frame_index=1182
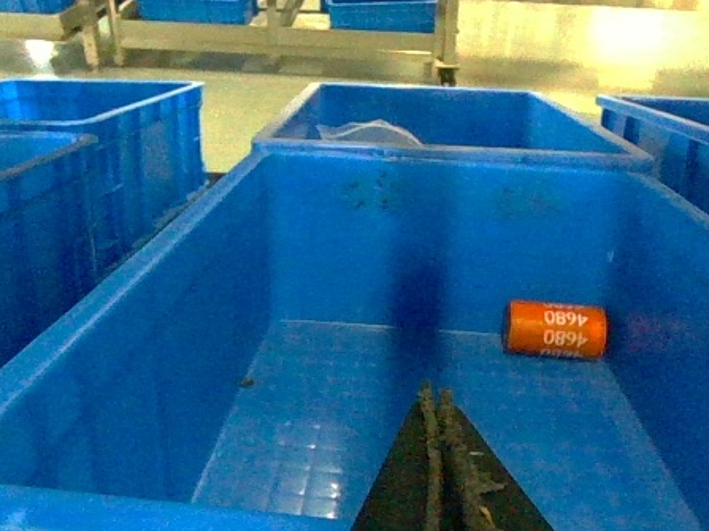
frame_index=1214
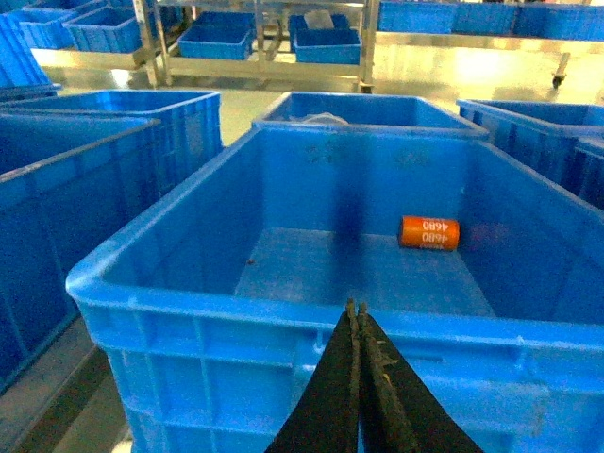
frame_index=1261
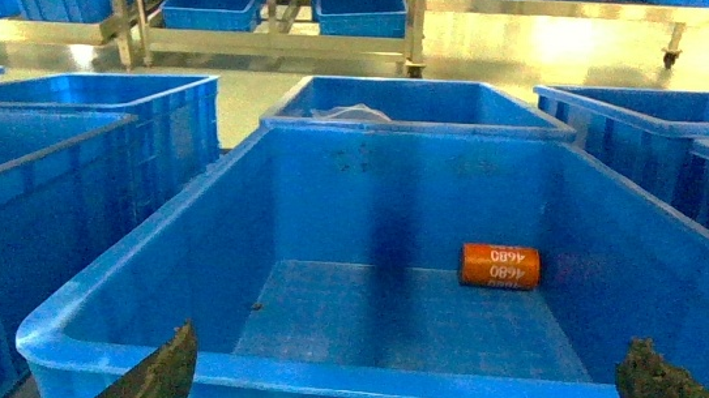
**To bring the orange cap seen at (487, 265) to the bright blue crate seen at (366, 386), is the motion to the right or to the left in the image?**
left

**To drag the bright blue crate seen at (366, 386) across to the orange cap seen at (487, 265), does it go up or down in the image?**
up

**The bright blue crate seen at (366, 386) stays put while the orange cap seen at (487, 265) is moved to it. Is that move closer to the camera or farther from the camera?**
closer

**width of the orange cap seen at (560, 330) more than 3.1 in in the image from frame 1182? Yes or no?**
no

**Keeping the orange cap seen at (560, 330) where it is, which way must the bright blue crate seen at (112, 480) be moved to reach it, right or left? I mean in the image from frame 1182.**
right

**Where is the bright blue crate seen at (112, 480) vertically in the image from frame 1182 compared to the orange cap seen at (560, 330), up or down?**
down

